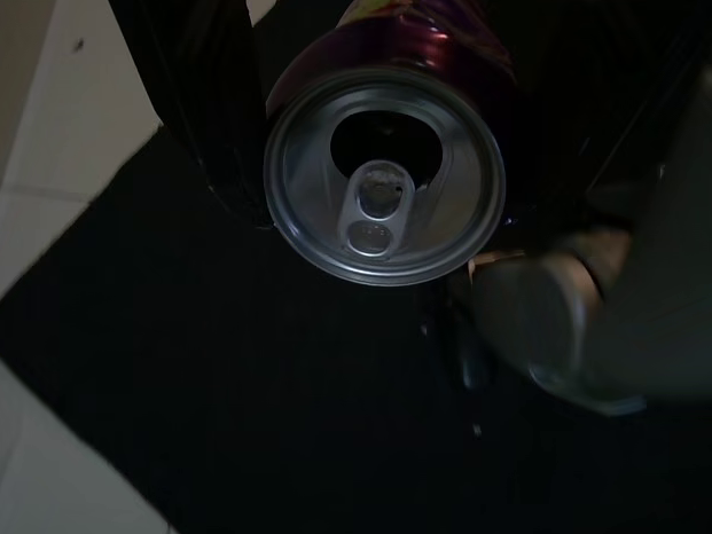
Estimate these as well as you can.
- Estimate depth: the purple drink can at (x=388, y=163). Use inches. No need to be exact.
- That's 3 in.
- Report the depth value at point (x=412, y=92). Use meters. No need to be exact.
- I'd say 0.08 m.
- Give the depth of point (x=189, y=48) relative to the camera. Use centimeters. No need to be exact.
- It's roughly 6 cm from the lens.
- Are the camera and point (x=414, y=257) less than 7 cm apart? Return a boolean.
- False
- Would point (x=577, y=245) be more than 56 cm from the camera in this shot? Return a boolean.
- False
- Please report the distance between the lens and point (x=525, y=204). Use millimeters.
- About 85 mm from the camera.
